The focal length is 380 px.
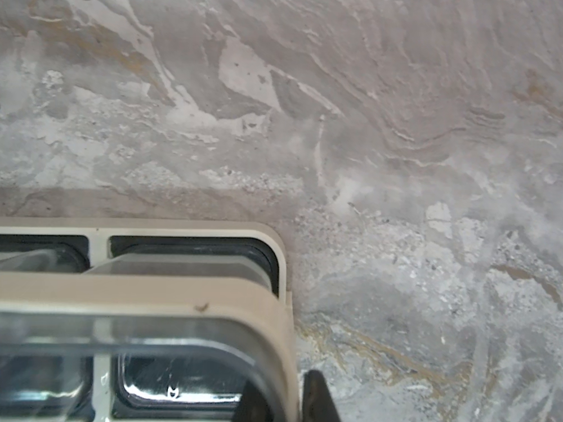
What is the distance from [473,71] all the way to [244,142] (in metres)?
0.113

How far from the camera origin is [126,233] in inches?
6.61

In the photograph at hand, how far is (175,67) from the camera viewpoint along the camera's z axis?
0.566 feet

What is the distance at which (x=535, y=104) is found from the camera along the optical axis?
0.175 meters

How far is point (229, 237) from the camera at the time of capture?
6.66 inches

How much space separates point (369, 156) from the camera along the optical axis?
177 millimetres

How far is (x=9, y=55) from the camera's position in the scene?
6.77 inches

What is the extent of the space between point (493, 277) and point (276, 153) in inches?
4.67

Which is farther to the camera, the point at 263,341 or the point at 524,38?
the point at 524,38

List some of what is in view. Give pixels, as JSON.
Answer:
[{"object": "clear square cup", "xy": [4, 362]}, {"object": "cream-white open-frame plastic toothbrush holder", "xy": [32, 286]}]

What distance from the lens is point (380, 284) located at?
18.3 cm

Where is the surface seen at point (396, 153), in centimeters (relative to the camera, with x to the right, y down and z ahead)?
(5.4, -2.6, 17.7)

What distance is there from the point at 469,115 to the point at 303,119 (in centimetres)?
8.0

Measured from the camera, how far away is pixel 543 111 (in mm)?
175

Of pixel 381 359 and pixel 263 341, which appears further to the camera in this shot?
pixel 381 359

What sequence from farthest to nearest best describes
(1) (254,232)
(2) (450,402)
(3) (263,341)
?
(2) (450,402) → (1) (254,232) → (3) (263,341)

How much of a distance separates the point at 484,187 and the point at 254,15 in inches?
5.24

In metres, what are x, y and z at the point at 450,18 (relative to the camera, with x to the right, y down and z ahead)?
(0.080, -0.085, 0.170)
